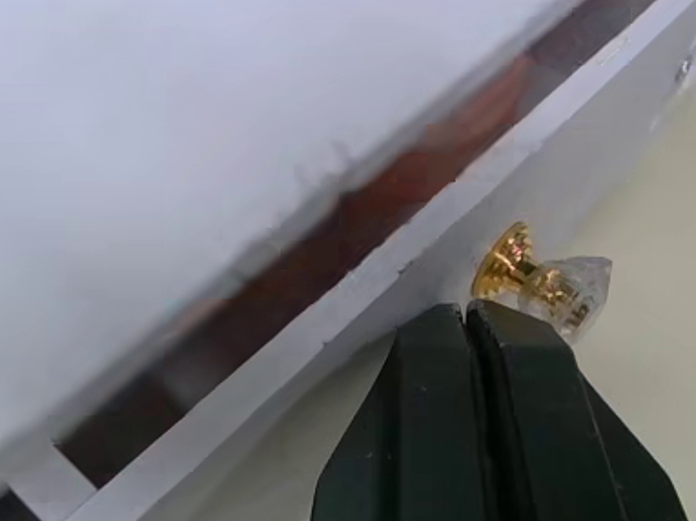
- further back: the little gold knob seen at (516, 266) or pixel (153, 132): little gold knob seen at (516, 266)
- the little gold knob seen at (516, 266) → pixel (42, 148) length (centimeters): 6.4
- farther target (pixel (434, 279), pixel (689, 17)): pixel (689, 17)
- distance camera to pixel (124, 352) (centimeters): 7.4
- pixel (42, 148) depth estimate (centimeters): 8.1
